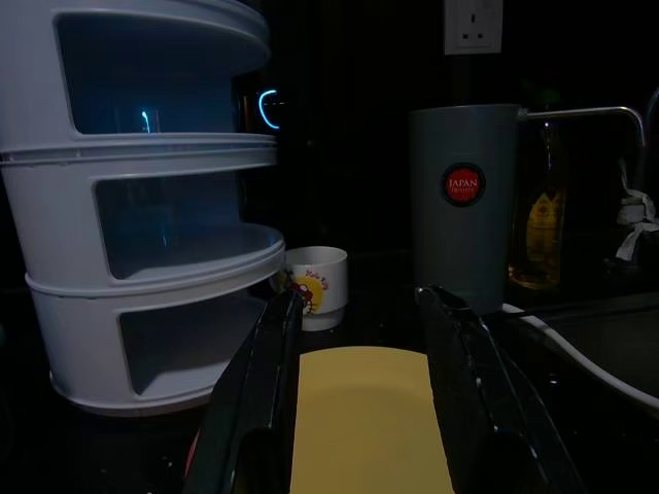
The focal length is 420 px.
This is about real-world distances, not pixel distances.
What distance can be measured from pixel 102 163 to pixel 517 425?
0.314 meters

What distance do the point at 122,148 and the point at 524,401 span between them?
308 millimetres

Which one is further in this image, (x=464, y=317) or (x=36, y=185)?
(x=36, y=185)

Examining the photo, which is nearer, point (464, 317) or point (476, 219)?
point (464, 317)

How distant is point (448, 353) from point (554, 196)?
0.535 meters

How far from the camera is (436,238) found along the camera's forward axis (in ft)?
1.589

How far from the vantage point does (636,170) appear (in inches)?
23.54

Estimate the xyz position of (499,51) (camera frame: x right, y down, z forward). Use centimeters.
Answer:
(22.8, -26.2, 56.9)

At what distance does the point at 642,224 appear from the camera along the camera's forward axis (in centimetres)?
58.7

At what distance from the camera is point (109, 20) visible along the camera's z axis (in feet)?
0.955

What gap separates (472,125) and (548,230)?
0.216m

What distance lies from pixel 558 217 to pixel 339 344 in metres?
0.340

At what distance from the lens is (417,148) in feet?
1.562

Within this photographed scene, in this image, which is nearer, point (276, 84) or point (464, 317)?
point (464, 317)

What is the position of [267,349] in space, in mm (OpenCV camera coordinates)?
(-13, 20, 80)

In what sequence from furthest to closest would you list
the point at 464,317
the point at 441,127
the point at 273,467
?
1. the point at 441,127
2. the point at 464,317
3. the point at 273,467

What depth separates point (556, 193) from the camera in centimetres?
54.2

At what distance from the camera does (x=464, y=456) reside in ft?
0.239

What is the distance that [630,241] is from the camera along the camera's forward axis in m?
0.593

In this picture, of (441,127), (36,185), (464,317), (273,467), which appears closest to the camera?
(273,467)

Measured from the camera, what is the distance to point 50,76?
288 mm

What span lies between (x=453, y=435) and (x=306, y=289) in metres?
0.390

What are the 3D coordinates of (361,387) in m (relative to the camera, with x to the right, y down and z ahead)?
(0.025, 0.125, 0.362)
